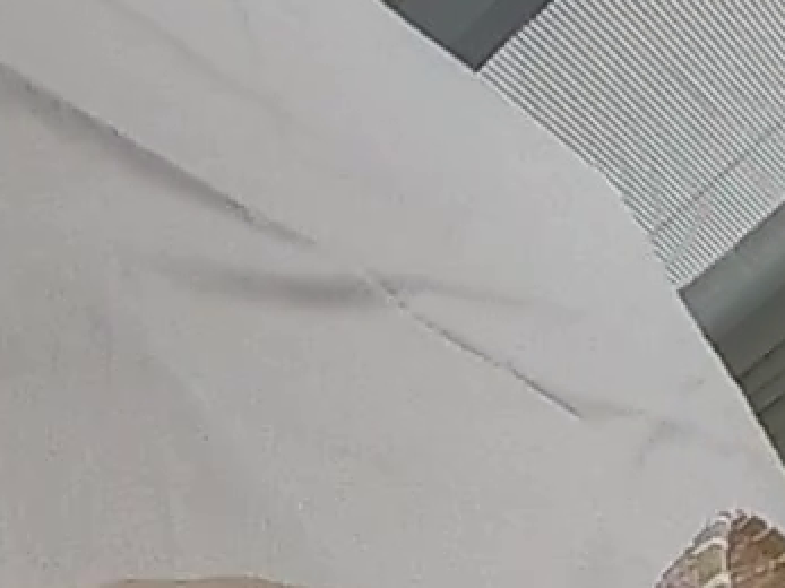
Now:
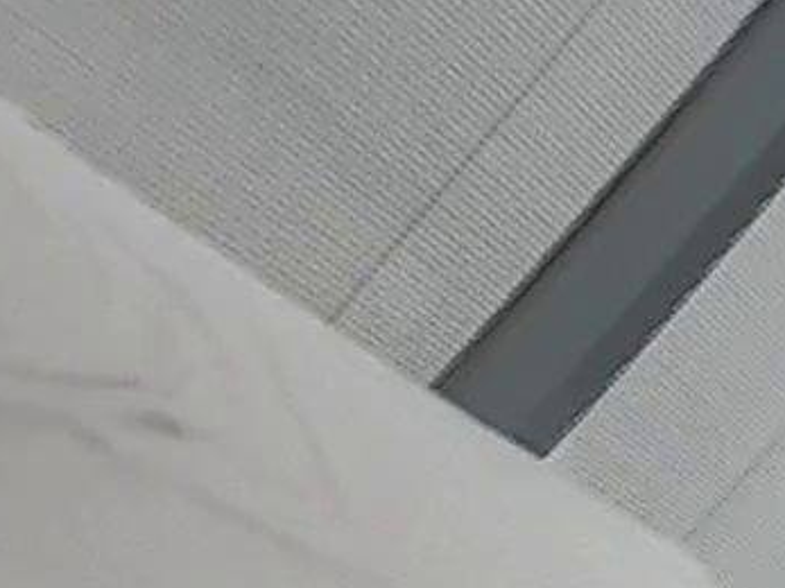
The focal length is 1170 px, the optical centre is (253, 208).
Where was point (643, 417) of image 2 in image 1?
[580, 41]
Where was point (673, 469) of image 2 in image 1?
[605, 94]
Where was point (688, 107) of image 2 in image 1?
out of view
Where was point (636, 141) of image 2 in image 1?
out of view
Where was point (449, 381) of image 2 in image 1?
out of view
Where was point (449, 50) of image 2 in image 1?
out of view
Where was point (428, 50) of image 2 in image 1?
out of view
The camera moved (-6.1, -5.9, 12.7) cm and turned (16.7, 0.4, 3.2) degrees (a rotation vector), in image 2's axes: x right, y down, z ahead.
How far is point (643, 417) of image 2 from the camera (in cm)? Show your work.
In image 1: (580, 41)
Lens distortion: too large to triangulate
Estimated depth ~ 141.7 cm
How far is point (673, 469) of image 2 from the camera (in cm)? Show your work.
In image 1: (605, 94)
Lens distortion: too large to triangulate
Estimated depth ~ 146.3 cm
